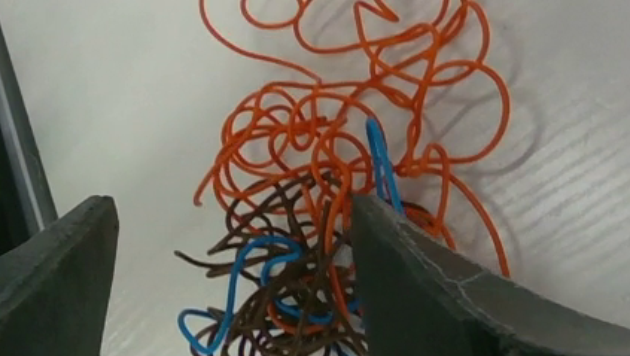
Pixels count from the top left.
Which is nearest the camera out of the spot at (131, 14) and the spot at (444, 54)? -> The spot at (444, 54).
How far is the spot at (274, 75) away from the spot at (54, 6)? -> 164 millimetres.
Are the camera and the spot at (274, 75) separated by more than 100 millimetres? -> Yes.
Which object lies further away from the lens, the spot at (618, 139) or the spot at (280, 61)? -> The spot at (280, 61).
